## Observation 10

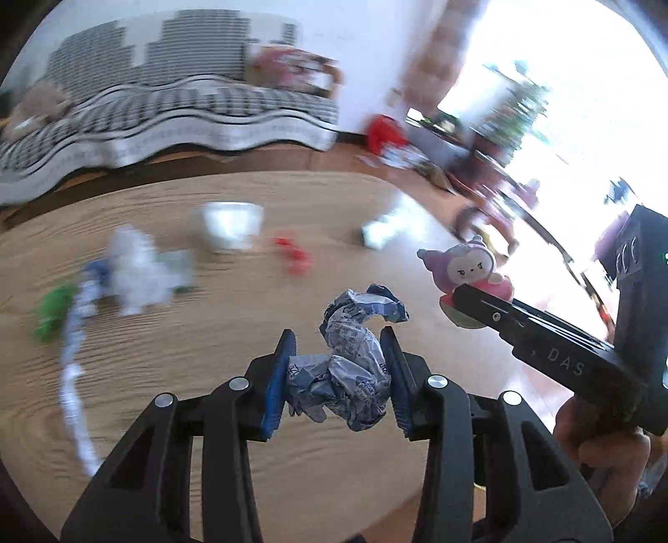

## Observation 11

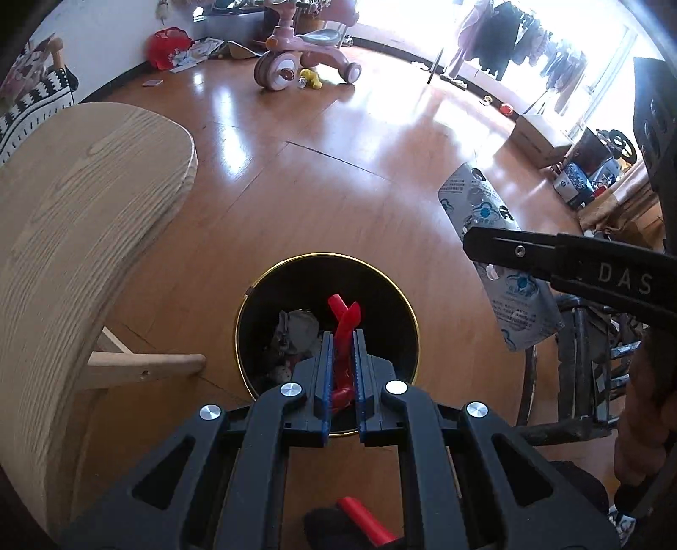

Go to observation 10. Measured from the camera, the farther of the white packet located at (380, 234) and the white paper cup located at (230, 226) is the white packet.
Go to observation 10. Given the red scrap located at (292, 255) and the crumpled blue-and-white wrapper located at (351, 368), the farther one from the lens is the red scrap.
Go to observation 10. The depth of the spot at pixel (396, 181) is 1810 millimetres.
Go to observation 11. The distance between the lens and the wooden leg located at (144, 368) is 272 millimetres.
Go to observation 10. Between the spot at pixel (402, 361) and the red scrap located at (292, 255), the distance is 264 millimetres.
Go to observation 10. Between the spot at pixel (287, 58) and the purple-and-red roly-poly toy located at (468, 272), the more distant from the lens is the spot at pixel (287, 58).
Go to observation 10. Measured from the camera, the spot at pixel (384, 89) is 1818 millimetres away.
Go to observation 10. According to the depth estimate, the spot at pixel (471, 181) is 2130 millimetres from the camera.
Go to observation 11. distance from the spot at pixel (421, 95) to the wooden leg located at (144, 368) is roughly 2114 millimetres
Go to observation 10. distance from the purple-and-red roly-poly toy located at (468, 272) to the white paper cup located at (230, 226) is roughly 232 millimetres
